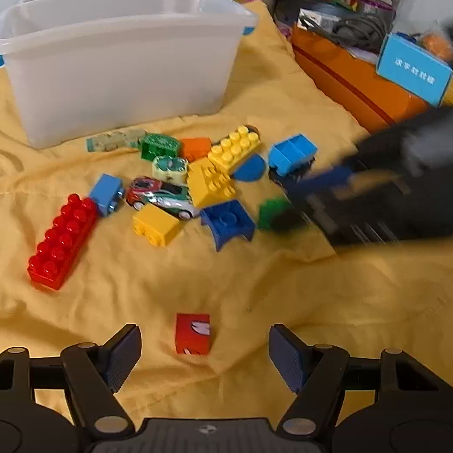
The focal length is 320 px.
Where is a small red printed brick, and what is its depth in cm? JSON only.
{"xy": [192, 335], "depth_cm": 17.9}
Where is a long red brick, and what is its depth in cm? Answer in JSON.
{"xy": [61, 241], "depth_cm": 20.3}
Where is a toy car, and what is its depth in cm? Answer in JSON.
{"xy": [158, 196], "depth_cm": 24.5}
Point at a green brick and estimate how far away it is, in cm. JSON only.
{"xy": [270, 211], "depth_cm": 20.8}
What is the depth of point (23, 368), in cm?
7.7
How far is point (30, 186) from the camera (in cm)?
25.0
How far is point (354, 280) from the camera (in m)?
0.230
